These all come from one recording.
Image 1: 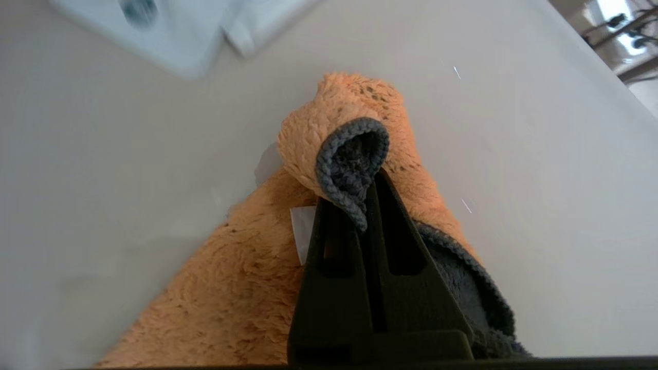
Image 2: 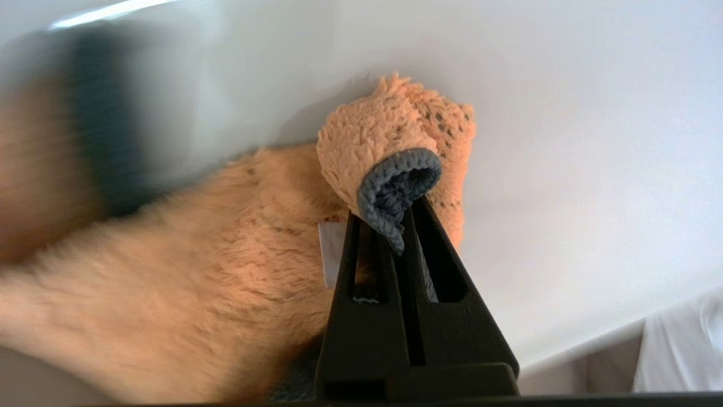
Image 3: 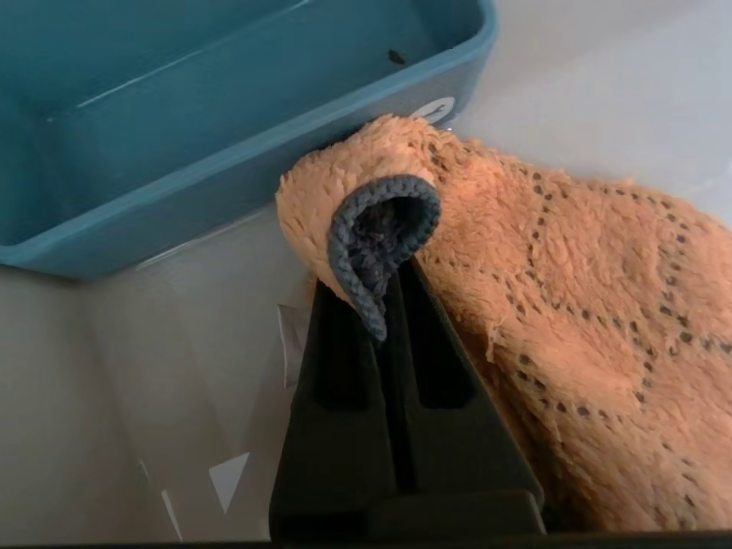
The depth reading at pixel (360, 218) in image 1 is 9.7 cm.
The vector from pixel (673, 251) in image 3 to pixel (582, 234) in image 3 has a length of 3.0 cm.
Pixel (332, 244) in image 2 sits 12.9 cm from the camera.
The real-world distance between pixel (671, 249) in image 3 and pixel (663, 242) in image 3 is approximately 0.3 cm.
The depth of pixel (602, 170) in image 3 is 19.6 cm.
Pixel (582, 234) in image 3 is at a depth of 16.3 cm.
